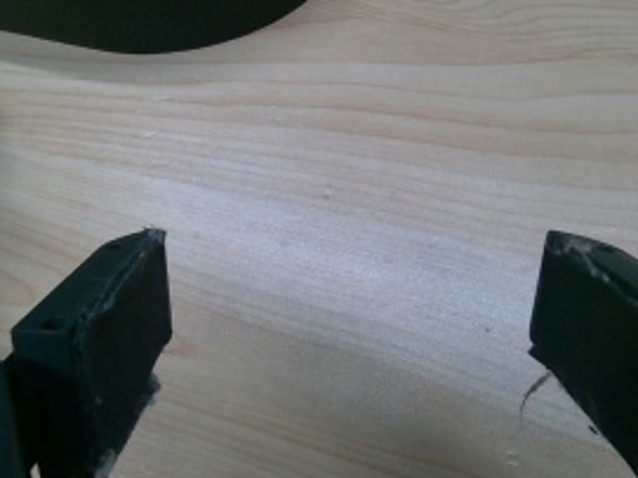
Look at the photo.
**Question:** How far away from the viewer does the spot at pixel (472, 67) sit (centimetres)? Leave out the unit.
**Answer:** 17.8

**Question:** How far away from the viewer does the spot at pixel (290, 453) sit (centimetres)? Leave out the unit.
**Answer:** 12.3

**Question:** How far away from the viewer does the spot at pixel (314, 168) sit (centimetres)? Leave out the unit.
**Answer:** 16.1

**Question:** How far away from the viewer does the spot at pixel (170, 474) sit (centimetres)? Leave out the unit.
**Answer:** 12.2

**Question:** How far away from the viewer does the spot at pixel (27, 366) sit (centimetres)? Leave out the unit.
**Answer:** 6.4

